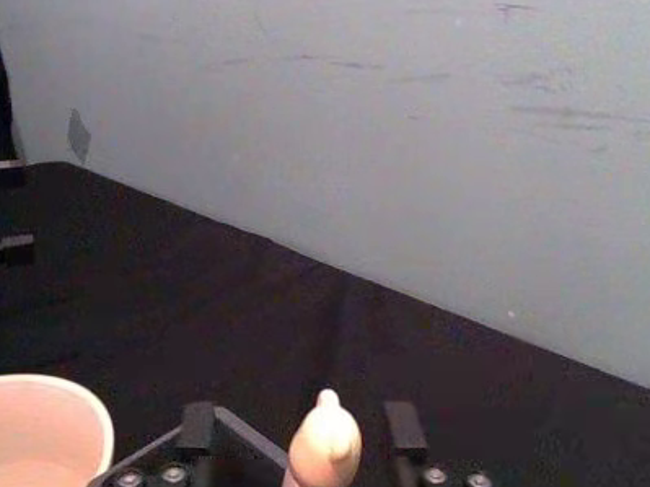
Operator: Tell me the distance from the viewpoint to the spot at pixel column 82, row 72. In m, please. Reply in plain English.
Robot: Judging by eye, the spot at pixel column 82, row 72 is 0.769 m from the camera.
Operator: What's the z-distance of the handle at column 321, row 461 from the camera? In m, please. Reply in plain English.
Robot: The distance between the camera and the handle at column 321, row 461 comes out to 0.157 m.
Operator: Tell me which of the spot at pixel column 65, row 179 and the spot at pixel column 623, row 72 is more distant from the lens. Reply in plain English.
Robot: For the spot at pixel column 65, row 179 versus the spot at pixel column 623, row 72, the deeper object is the spot at pixel column 65, row 179.
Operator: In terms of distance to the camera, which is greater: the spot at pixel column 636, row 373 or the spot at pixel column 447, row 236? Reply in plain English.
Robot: In terms of distance to the camera, between the spot at pixel column 636, row 373 and the spot at pixel column 447, row 236 the larger belongs to the spot at pixel column 447, row 236.
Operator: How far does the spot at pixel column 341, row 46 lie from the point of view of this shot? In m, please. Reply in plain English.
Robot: The estimated depth of the spot at pixel column 341, row 46 from the camera is 0.480 m.
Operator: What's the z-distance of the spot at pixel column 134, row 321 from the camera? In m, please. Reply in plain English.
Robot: The camera is separated from the spot at pixel column 134, row 321 by 0.502 m.
